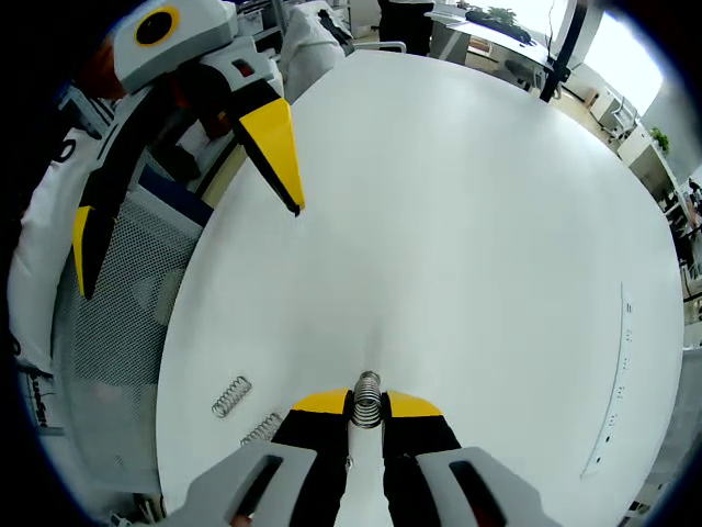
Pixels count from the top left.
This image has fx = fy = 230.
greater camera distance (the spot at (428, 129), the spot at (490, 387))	the spot at (428, 129)
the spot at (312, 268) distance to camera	206 millimeters
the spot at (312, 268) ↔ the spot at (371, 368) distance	101 millimeters
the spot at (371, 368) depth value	181 millimeters
